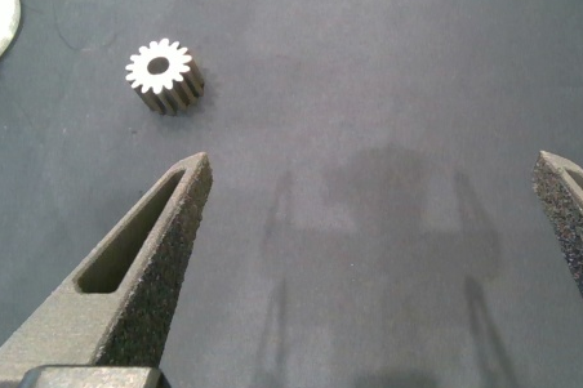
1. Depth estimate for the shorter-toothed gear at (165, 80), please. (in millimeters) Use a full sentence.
Seen from the camera, the shorter-toothed gear at (165, 80) lies at a depth of 257 mm.
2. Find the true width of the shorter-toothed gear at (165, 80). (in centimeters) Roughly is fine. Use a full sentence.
To fit around the shorter-toothed gear at (165, 80), the fingers should spread 4 cm.
